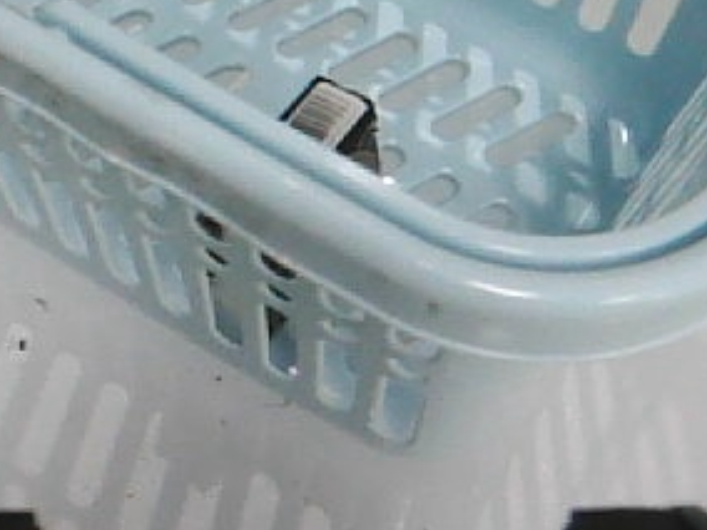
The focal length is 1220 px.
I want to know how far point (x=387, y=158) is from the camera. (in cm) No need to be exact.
about 43 centimetres

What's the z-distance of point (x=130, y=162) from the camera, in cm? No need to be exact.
about 23 centimetres

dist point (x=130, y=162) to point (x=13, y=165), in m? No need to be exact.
about 0.14 metres

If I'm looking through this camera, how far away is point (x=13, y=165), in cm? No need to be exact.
about 36 centimetres

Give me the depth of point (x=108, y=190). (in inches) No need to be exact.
about 12 inches

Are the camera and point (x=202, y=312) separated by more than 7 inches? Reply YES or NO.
YES

